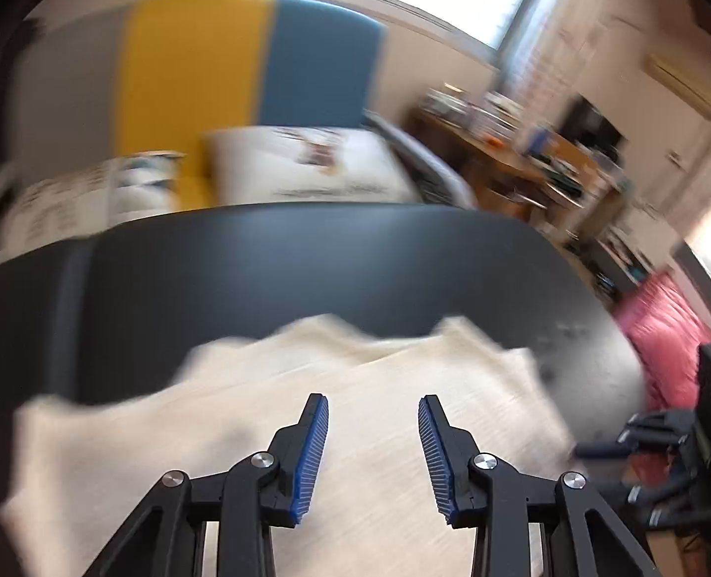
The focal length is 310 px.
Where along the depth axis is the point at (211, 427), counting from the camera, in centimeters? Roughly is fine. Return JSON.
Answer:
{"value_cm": 18}
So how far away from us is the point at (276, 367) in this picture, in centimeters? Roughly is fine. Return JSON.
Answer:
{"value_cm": 24}
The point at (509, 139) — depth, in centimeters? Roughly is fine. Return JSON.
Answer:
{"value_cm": 127}
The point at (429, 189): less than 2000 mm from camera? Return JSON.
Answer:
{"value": true}
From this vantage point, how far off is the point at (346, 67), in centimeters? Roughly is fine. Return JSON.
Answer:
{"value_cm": 74}
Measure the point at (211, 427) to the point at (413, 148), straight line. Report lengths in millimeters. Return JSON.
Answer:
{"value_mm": 822}
